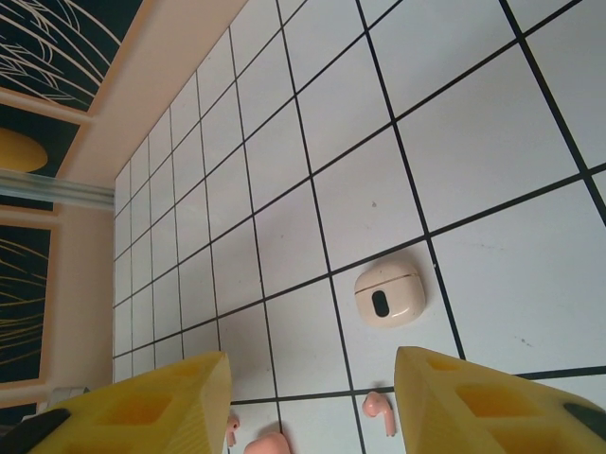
Please tell me the depth of the spot at pixel x=28, y=320 as seen from the camera. Answer in centimeters. Digits only.

73.3

Figure out whether the spot at pixel x=194, y=133 or the spot at pixel x=16, y=301 is nearer the camera.

spot at pixel x=194, y=133

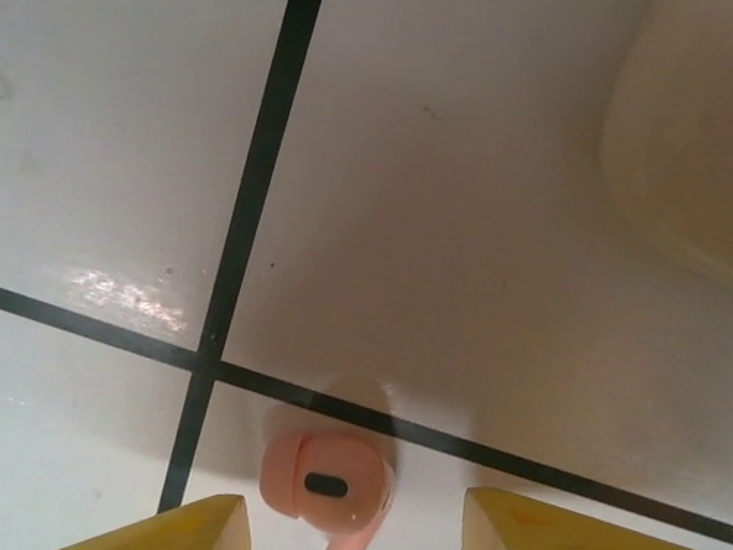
Please tell me the depth of the spot at pixel x=467, y=502 as seen from the camera. Answer in centimeters. Digits only.

8.7

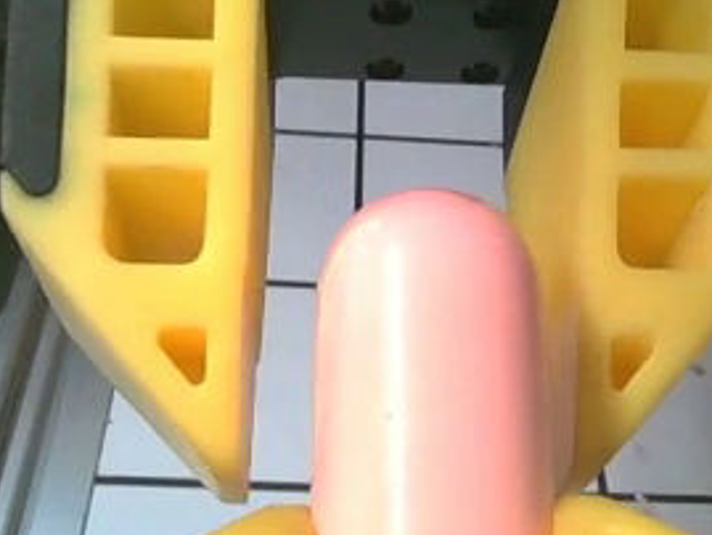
Please tell me the depth of the spot at pixel x=483, y=369 as seen from the camera. Answer in centimeters. Digits only.

8.6

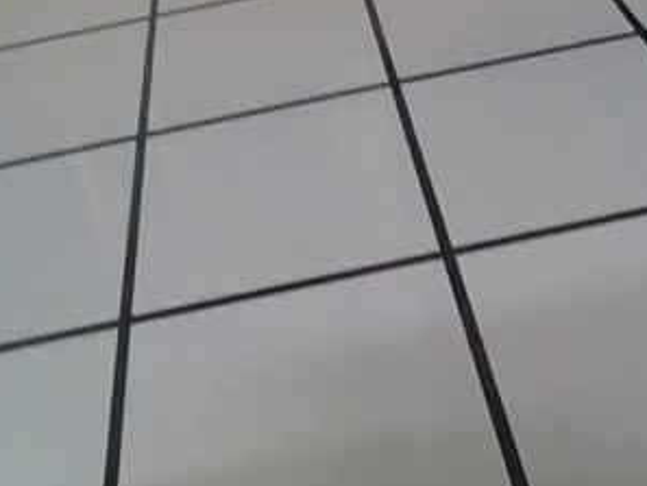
Please tell me the depth of the spot at pixel x=240, y=471 as seen from the camera. Answer in centimeters. Digits only.

21.7

